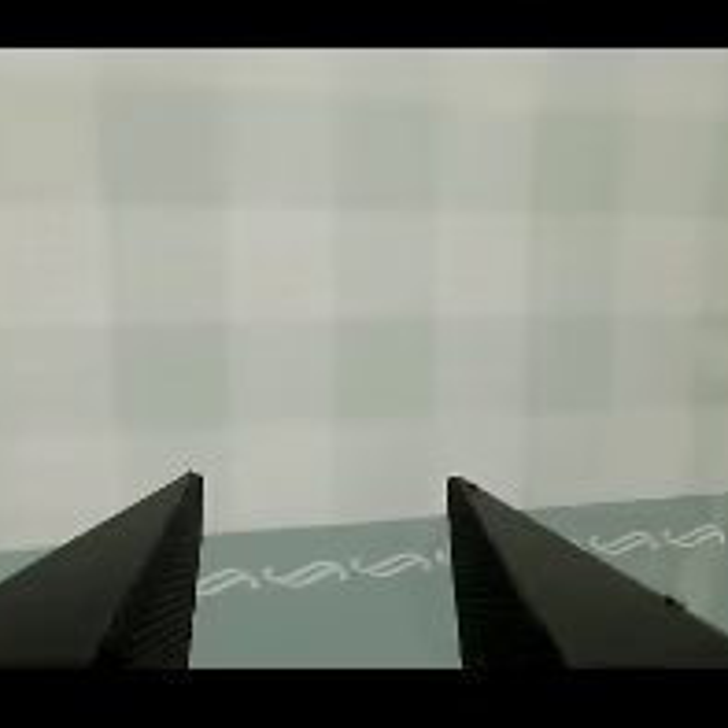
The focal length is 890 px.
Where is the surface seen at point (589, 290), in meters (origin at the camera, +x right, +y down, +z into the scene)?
(0.089, -0.029, 0.354)

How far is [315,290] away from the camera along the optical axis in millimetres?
319

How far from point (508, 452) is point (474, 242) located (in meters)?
0.085

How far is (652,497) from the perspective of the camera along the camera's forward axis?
38.0cm

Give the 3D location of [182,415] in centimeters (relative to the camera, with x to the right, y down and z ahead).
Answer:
(-6.4, 1.8, 31.1)

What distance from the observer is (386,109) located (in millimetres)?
317

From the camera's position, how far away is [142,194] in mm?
295

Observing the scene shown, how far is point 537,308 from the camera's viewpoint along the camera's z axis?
1.143 ft

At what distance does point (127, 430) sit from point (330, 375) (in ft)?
0.246

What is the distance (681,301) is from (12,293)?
258 mm

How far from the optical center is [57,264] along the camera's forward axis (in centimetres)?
29.0

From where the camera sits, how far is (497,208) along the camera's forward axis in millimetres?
336

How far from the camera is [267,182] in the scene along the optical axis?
30.8 centimetres

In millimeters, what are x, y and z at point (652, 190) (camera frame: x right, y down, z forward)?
(114, -69, 356)

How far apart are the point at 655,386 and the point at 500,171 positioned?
0.372ft

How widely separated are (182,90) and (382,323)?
107 millimetres

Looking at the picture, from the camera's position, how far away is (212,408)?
1.031 ft

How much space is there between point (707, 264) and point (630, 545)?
122mm
